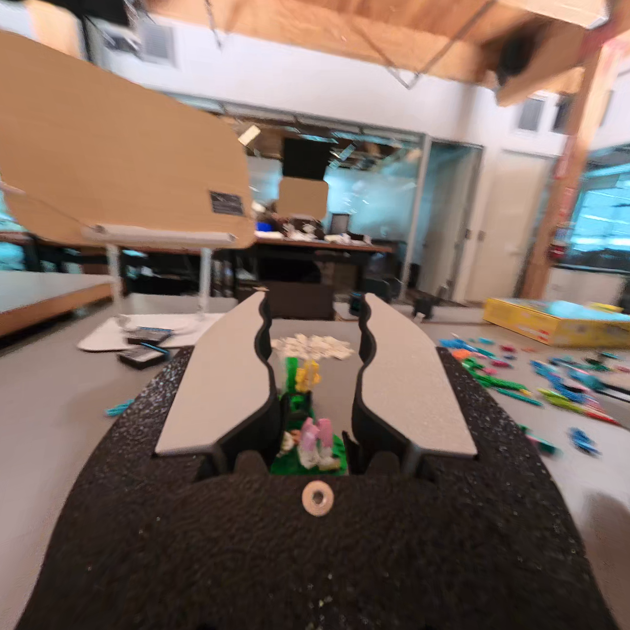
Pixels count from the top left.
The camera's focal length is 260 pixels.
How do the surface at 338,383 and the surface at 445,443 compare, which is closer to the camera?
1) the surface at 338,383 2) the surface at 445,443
2)
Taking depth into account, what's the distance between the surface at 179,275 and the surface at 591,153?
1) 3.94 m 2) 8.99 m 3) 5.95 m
3)
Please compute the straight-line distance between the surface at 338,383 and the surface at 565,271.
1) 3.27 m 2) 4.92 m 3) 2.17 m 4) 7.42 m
2)
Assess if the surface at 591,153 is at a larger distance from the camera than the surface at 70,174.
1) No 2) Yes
2)
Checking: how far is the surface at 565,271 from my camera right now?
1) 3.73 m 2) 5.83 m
1)
